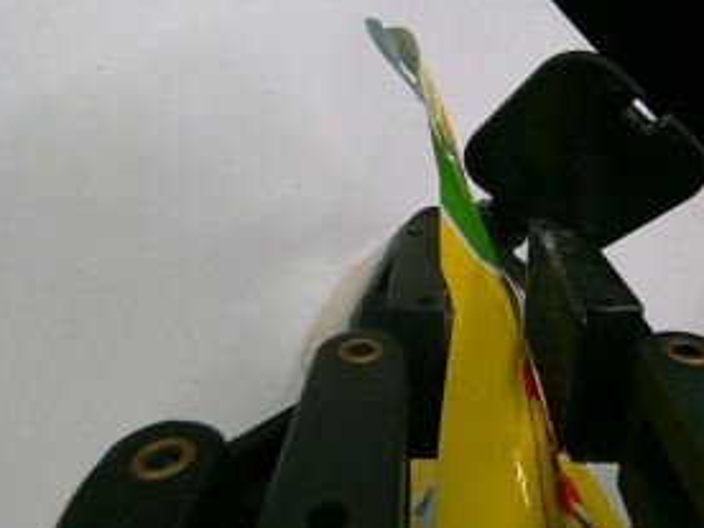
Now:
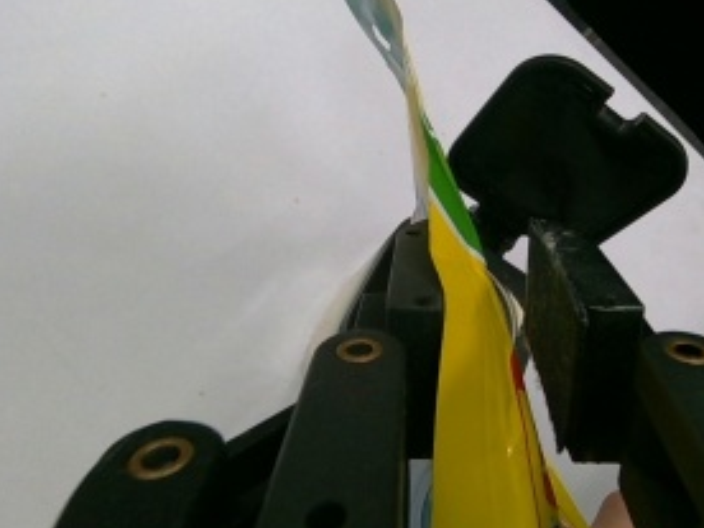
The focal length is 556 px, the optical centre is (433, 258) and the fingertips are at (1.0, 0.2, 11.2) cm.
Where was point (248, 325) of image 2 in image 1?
[248, 313]
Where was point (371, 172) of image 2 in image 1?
[374, 161]
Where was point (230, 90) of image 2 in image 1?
[233, 70]
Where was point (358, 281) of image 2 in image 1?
[361, 275]
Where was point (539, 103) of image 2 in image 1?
[564, 100]
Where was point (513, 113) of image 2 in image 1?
[538, 108]
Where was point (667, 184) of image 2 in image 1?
[687, 186]
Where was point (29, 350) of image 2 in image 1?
[21, 333]
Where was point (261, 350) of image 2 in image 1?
[261, 339]
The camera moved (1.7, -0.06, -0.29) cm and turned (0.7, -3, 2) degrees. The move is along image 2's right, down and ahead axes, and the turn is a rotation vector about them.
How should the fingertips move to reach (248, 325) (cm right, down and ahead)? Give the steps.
Match in image 1: (248, 313)
Lens distortion: small
Without the rotation = (248, 313) rotated by (-0.7, 3, -2) degrees = (282, 325)
Shift in x = 282 - 248 = 34 px
Pixels from centre = 282 - 433 = -151 px
Depth = (focal length * move right - pixels from centre * move ahead) / shift = (556 * 1.7 - (-151) * (-0.29)) / 34 = (945.2 - 43.79) / 34 = 901.41 / 34 = 26.5 cm
Right of the camera = (x - centre x) * depth / focal length = (248 - 433) * 26.5 / 556 = -8.8 cm
Down from the camera = (y - centre y) * depth / focal length = (325 - 258) * 26.5 / 556 = 3.2 cm
Offset = (right, down, depth) - fingertips = (-8.8, 3.2, 26.5) - (1.0, 0.2, 11.2) = (-9.8, 3.0, 15.3) cm
Is that point where the fingertips would close? no
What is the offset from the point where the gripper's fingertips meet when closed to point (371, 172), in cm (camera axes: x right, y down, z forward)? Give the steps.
Match in image 1: (374, 161)
Lens distortion: small
Without the rotation = (374, 161) rotated by (-0.7, 3, -2) degrees = (400, 170)
Shift in x = 400 - 371 = 29 px
Pixels from centre = 400 - 433 = -33 px
Depth = (focal length * move right - pixels from centre * move ahead) / shift = (556 * 1.7 - (-33) * (-0.29)) / 29 = (945.2 - 9.57) / 29 = 935.63 / 29 = 32.3 cm
Right of the camera = (x - centre x) * depth / focal length = (371 - 433) * 32.3 / 556 = -3.6 cm
Down from the camera = (y - centre y) * depth / focal length = (172 - 258) * 32.3 / 556 = -5.0 cm
Offset = (right, down, depth) - fingertips = (-3.6, -5.0, 32.3) - (1.0, 0.2, 11.2) = (-4.6, -5.2, 21.1) cm
Is that point where the fingertips would close? no
